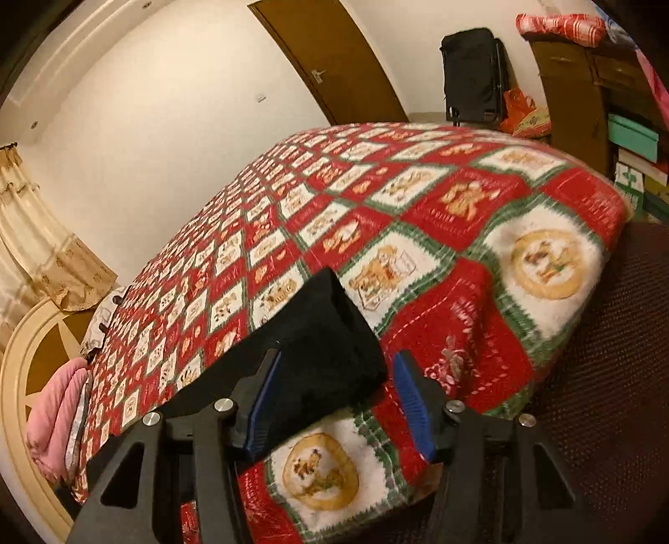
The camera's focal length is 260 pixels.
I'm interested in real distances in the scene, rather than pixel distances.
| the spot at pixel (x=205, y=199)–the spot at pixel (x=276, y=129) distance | 94.2cm |
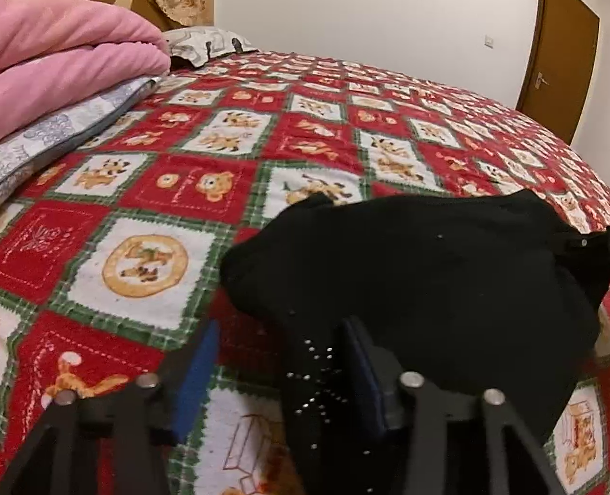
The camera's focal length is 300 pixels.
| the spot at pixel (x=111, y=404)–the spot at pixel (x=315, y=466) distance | 6.7cm |
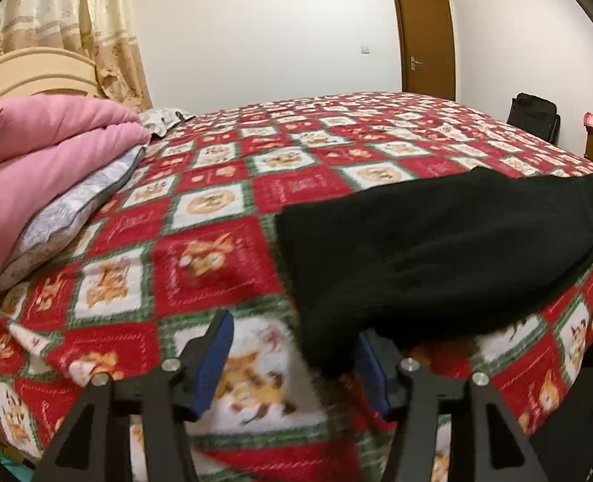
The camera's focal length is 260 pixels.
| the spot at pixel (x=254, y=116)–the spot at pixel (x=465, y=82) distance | 308.1cm |
